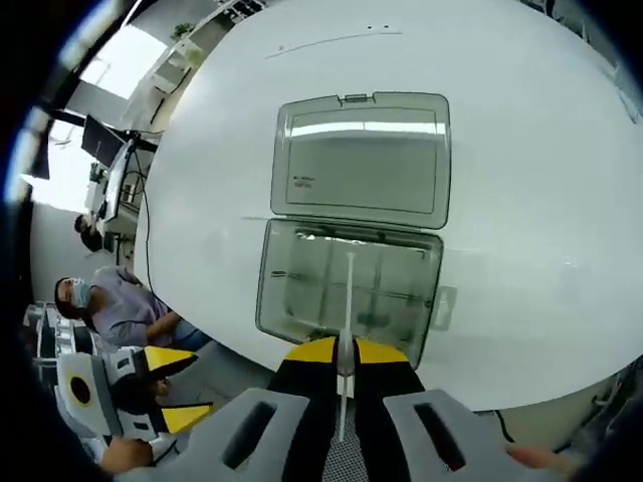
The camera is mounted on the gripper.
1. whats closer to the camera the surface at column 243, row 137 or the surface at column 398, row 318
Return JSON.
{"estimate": "surface at column 398, row 318"}
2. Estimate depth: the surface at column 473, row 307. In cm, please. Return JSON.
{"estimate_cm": 17.5}
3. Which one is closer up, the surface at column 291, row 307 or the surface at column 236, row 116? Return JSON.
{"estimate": "surface at column 291, row 307"}
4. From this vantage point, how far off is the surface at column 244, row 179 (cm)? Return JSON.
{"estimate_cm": 28.2}
